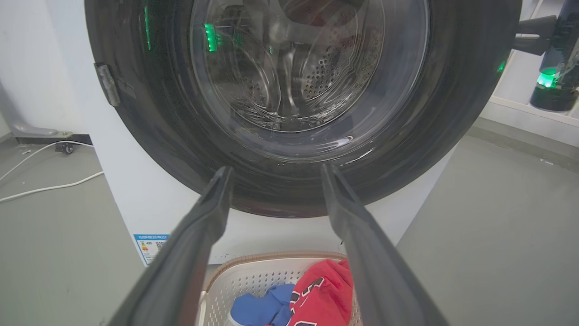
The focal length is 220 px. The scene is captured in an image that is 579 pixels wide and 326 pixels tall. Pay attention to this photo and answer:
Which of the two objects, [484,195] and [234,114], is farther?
[484,195]

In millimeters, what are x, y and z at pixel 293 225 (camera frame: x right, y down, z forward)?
(13, 144, 464)

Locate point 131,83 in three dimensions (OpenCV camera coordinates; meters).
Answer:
(-0.177, -0.083, 0.248)

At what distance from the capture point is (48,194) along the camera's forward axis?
2.211 feet

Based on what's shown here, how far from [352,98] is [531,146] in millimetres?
1620

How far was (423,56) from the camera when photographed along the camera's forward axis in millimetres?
288

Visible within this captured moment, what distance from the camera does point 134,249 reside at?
550mm

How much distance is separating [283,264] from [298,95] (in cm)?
31.5

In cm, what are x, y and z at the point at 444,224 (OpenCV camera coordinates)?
(52.8, 22.7, 72.8)

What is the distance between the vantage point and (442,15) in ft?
0.828

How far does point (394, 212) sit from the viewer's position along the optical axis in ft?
1.596

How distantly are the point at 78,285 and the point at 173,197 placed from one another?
35.2cm

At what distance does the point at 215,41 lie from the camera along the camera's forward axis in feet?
0.927

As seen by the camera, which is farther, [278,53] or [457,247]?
[457,247]

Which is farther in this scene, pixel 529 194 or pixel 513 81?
pixel 513 81

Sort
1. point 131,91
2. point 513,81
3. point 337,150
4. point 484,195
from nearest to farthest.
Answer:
point 131,91 < point 337,150 < point 484,195 < point 513,81

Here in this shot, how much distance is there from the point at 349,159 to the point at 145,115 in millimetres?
294

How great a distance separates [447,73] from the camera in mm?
283

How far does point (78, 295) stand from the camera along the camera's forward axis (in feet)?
1.475

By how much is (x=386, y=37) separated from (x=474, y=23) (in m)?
0.103

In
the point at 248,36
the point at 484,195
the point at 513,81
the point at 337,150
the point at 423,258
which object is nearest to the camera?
the point at 248,36

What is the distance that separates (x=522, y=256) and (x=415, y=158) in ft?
2.229

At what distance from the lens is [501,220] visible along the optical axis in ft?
2.502
